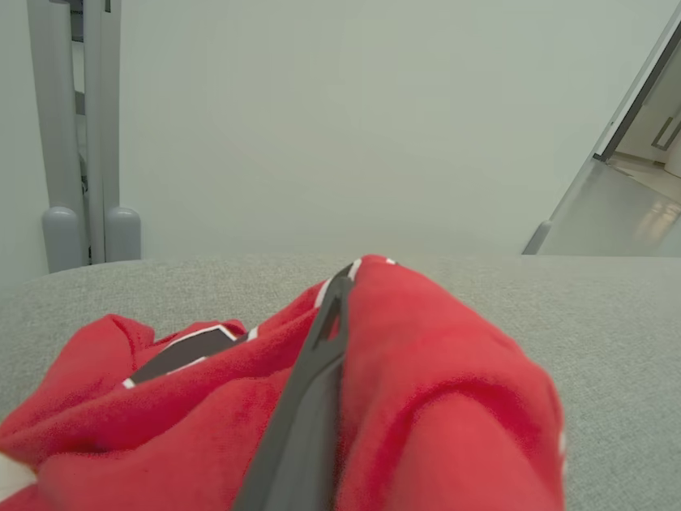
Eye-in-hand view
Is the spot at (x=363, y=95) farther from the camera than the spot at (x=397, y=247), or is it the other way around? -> spot at (x=397, y=247)
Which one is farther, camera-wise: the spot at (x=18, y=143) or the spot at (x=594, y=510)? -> spot at (x=18, y=143)
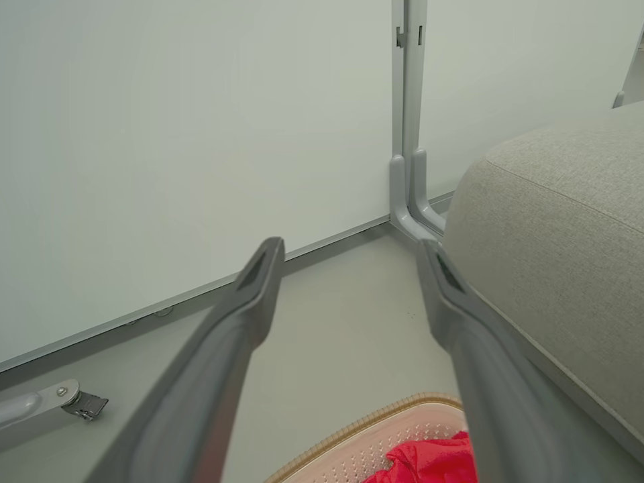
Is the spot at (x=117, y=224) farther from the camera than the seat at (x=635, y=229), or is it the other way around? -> spot at (x=117, y=224)
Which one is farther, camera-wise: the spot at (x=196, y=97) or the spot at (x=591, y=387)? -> spot at (x=196, y=97)
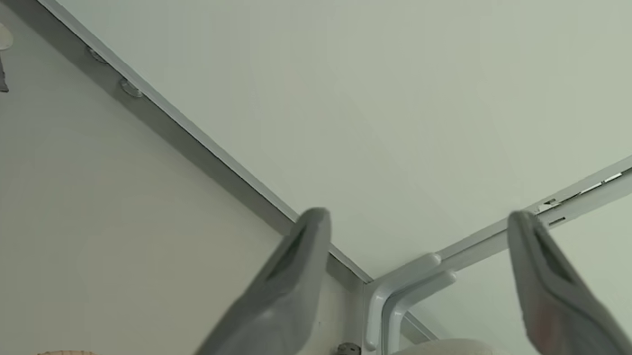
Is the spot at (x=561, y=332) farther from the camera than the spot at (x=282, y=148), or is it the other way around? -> spot at (x=282, y=148)
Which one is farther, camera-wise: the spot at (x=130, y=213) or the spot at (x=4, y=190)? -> spot at (x=130, y=213)
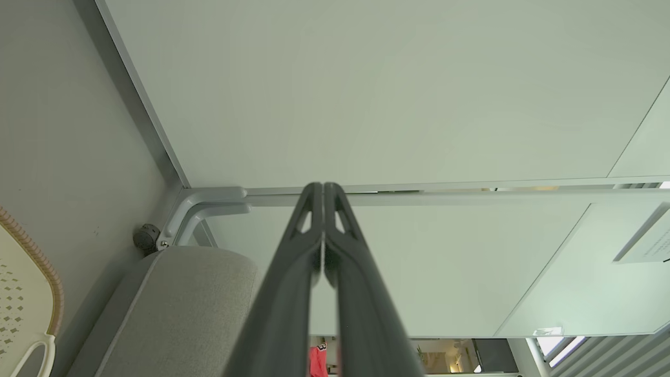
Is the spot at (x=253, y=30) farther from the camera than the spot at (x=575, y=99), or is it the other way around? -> spot at (x=575, y=99)
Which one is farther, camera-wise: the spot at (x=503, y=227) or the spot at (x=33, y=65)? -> spot at (x=503, y=227)
